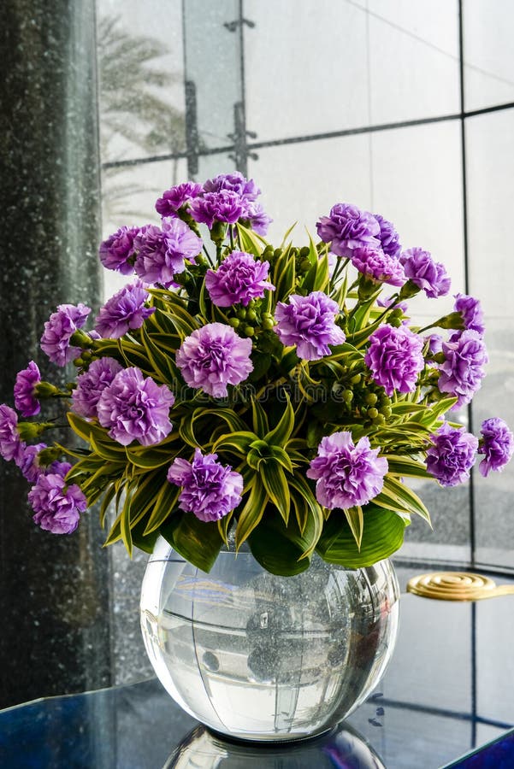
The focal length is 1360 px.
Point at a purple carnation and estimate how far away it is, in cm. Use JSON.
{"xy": [346, 471], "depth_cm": 108.0}
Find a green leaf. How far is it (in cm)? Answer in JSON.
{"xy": [371, 541], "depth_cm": 117.9}
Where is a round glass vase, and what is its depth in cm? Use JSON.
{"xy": [267, 640], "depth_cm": 115.7}
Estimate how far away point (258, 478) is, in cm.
115.1
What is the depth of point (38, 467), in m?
1.209
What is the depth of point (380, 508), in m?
1.197
